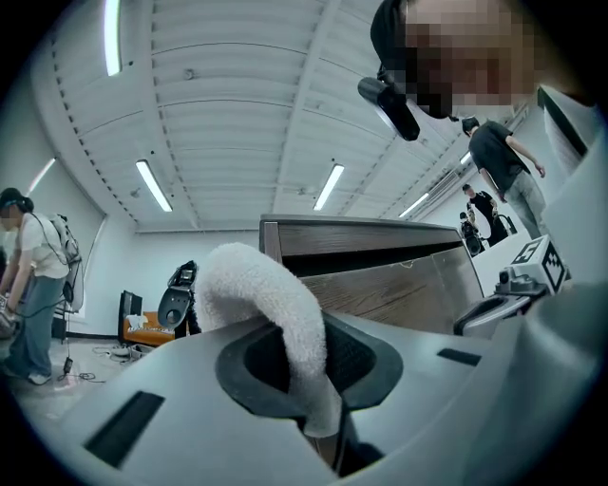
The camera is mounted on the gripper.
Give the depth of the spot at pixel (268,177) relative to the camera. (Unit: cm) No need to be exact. 258
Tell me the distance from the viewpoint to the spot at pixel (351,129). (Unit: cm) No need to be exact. 198
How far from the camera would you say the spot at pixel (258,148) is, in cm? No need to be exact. 203
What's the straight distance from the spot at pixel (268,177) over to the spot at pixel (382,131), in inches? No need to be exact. 91
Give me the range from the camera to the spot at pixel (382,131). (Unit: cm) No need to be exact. 204
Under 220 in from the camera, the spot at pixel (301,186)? yes
